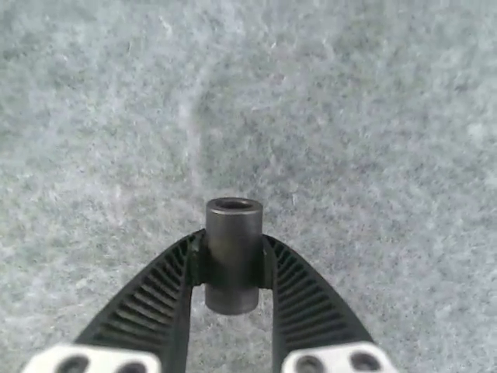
Query: How much length does the dark cylindrical metal sleeve at pixel (234, 219) have (inches)?
Result: I'd guess 1.6 inches.
Query: open gripper how much for the dark cylindrical metal sleeve at pixel (234, 219) (inches)?
Result: About 0.6 inches.
Query: What's the range from the camera to the dark cylindrical metal sleeve at pixel (234, 219) (inches)?
Result: Somewhere near 4.5 inches.
